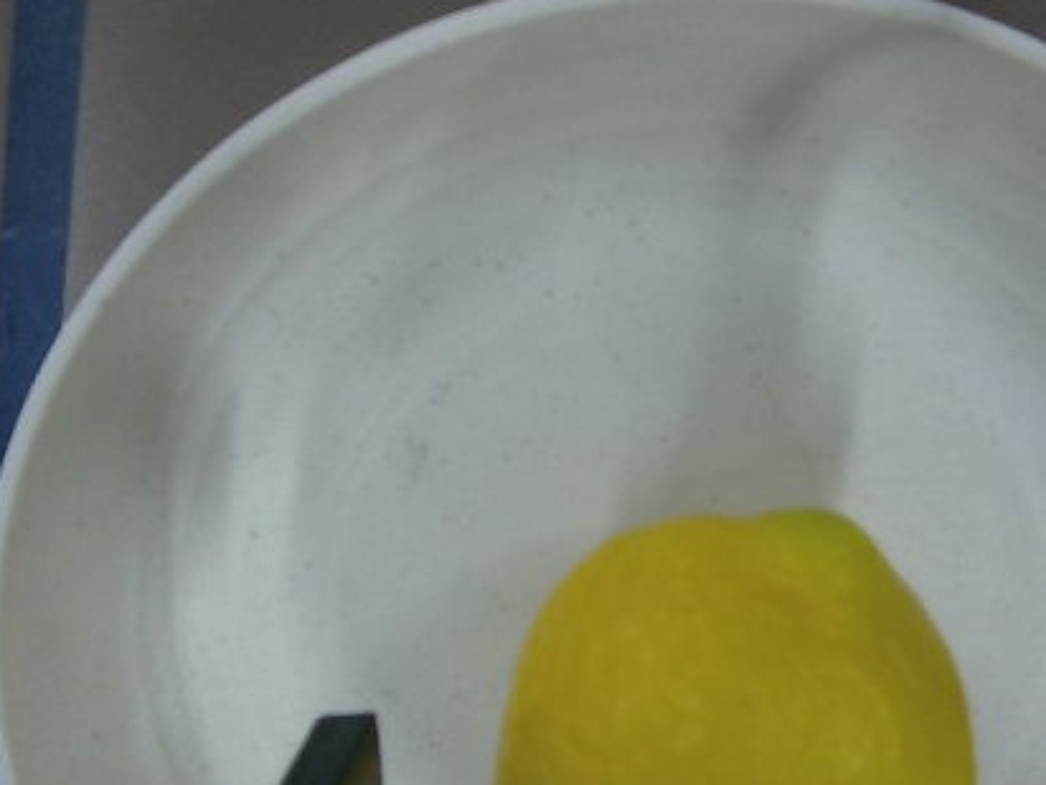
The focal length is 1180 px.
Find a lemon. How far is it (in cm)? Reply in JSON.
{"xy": [737, 738], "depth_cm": 12.9}
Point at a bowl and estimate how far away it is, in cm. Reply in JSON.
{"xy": [608, 255], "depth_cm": 17.0}
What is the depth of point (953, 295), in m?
0.170
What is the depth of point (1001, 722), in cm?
18.7
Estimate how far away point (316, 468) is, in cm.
17.7
